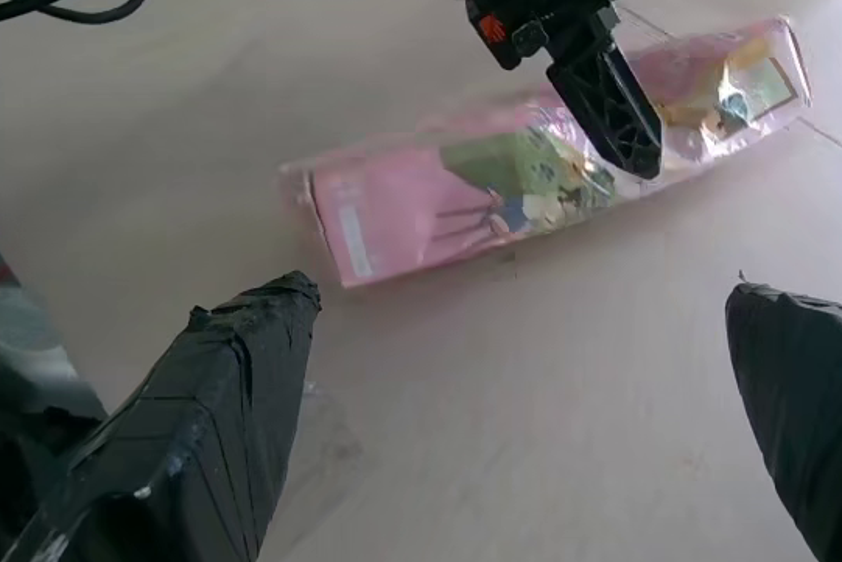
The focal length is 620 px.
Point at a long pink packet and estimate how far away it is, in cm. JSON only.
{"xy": [501, 172], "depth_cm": 28.6}
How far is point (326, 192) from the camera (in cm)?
26.0
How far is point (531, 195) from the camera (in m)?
0.289
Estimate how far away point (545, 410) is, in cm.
27.2
